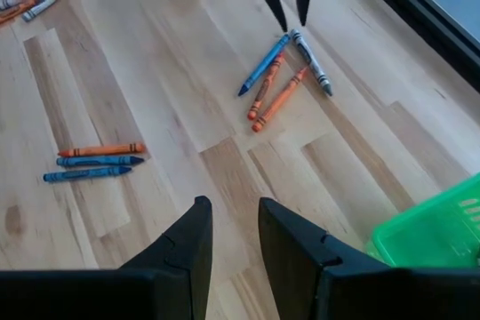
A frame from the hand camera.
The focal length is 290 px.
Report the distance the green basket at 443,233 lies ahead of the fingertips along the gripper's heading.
11.4 centimeters from the fingertips.
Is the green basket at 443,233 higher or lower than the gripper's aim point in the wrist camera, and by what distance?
Just 9.0 centimeters down.
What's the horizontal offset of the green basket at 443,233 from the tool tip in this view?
Close to 19.0 centimeters to the right.
